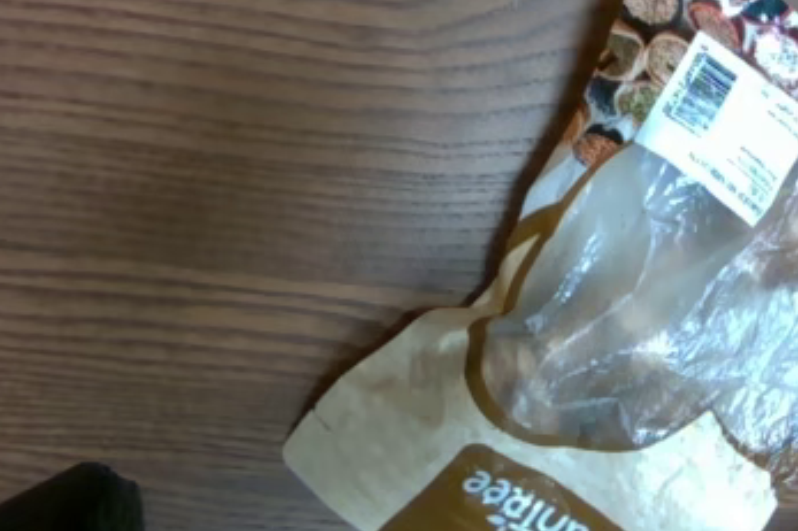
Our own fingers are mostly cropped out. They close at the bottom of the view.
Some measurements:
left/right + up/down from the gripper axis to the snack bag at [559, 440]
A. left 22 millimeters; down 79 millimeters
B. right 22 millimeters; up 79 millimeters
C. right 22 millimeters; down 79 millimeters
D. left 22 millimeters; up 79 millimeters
C.
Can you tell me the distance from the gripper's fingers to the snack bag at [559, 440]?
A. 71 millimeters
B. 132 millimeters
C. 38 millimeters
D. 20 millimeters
B.
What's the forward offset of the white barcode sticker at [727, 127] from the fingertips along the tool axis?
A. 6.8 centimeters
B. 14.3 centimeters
B.
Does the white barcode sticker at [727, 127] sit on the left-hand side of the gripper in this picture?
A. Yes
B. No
B.
